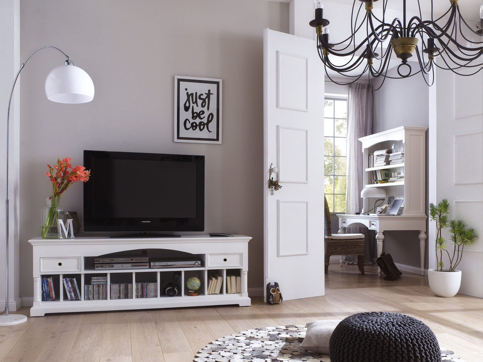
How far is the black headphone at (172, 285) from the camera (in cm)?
346.1
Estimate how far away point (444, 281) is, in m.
3.869
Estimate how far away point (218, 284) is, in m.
3.506
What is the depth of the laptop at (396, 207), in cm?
534.8
